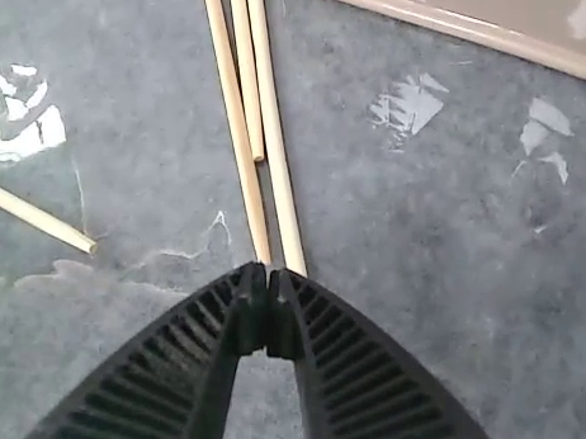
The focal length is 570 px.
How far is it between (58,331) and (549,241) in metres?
0.158

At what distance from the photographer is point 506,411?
161 millimetres

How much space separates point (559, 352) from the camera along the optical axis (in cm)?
16.3

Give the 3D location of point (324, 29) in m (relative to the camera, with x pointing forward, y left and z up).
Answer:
(0.207, -0.011, 0.070)

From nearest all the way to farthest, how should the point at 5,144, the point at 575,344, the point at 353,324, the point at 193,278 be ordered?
1. the point at 353,324
2. the point at 575,344
3. the point at 193,278
4. the point at 5,144

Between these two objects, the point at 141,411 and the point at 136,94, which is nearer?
the point at 141,411

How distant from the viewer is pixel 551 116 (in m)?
0.183

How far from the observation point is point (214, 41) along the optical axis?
0.688ft

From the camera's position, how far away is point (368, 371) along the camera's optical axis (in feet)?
0.320

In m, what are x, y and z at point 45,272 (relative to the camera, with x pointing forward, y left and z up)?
(0.199, 0.084, -0.018)

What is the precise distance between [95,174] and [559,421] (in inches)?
6.60

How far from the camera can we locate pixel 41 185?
8.24 inches

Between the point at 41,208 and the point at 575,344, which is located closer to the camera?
the point at 575,344

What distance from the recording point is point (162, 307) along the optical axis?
0.188 metres

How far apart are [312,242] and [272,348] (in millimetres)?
62

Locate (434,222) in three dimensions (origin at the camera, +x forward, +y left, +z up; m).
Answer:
(0.180, -0.045, -0.001)

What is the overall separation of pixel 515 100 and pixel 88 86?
15.5cm

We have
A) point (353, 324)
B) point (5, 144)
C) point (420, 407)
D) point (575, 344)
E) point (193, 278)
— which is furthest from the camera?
point (5, 144)

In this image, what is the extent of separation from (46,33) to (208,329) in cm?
17.3

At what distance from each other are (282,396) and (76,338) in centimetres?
7.0

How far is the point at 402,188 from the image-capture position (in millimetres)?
185

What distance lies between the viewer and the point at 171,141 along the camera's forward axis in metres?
0.205

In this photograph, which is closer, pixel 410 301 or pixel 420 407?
pixel 420 407
